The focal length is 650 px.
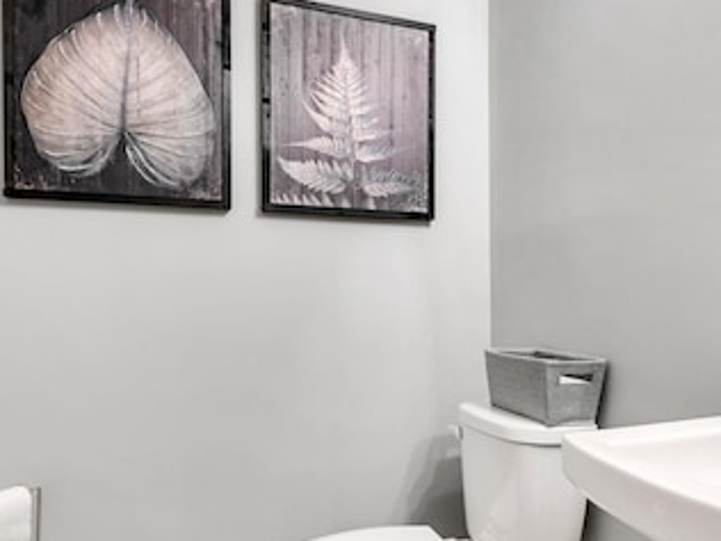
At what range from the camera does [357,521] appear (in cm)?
200

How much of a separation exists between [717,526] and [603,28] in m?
1.31

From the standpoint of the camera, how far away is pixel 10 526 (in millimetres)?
1656

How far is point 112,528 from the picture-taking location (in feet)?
6.03

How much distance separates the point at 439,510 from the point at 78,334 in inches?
45.2

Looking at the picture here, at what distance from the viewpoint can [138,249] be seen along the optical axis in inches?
73.5

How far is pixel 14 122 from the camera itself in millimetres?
1768

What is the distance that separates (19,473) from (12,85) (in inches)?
37.2

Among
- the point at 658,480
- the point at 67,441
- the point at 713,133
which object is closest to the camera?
the point at 658,480

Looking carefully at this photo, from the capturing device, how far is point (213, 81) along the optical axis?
1.89 metres

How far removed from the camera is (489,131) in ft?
7.01

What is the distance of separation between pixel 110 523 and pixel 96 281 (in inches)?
24.6

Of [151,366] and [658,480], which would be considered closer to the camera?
[658,480]

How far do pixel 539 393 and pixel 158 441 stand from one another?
3.37 ft

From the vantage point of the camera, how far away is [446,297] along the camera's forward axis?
6.82ft

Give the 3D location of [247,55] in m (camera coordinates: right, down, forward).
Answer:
(-0.30, -0.60, 1.94)

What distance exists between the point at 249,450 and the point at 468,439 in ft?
2.07

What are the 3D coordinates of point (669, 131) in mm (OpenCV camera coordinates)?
(668, -301, 1313)

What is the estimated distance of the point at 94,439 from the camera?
6.03 feet

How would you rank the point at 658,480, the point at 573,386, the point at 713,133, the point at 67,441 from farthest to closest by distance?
the point at 67,441, the point at 573,386, the point at 713,133, the point at 658,480

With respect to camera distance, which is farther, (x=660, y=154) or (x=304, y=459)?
(x=304, y=459)

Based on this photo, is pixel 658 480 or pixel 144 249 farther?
pixel 144 249

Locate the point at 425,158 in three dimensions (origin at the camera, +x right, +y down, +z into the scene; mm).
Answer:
(215, -349, 2041)
